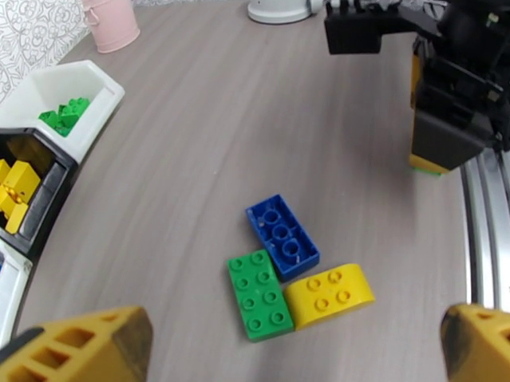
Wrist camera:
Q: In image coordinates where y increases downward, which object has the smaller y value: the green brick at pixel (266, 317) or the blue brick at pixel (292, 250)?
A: The blue brick.
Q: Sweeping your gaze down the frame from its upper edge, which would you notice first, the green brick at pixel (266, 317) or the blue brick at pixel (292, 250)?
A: The blue brick.
